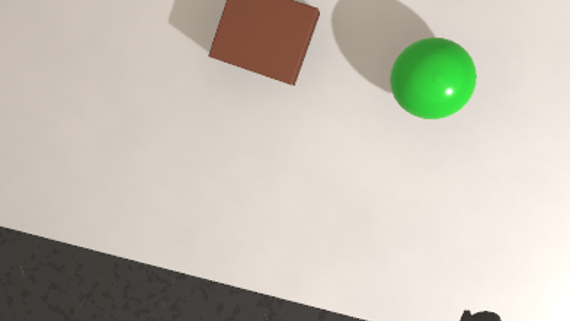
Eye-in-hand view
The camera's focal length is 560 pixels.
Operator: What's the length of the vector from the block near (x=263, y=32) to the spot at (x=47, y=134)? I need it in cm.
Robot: 15.9 cm
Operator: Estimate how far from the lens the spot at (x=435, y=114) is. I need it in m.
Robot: 0.295 m
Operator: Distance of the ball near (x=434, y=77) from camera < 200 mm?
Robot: no
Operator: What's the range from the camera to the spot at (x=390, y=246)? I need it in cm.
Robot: 33.9 cm
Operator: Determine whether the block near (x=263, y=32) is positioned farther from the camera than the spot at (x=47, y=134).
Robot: no
